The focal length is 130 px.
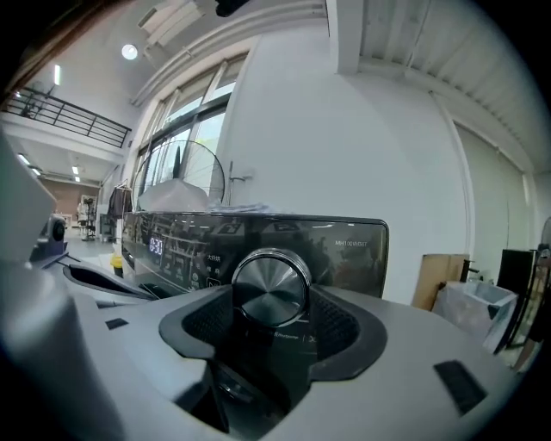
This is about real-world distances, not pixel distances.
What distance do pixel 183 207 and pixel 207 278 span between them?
23.1 cm

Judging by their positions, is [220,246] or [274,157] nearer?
[220,246]

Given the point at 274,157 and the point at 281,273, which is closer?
the point at 281,273

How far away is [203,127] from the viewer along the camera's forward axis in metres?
1.477

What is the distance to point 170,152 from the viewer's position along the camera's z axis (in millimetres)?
1655

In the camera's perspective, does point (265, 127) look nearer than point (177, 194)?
No

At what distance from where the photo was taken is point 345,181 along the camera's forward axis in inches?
29.65

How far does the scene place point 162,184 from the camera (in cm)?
25.2

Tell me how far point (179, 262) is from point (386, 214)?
98.6cm

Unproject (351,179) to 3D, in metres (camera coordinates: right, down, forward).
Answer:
(0.492, -0.260, 0.743)

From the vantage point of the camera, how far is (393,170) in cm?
66.5

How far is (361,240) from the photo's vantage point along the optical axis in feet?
0.304

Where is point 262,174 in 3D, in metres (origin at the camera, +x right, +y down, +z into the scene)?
(-0.088, -0.327, 0.900)

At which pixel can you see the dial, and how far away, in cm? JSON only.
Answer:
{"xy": [271, 287], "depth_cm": 8.8}

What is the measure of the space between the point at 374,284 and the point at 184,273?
17.6 centimetres

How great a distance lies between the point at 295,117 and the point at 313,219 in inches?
43.02

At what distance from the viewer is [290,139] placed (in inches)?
33.57

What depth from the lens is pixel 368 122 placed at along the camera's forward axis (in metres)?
0.702
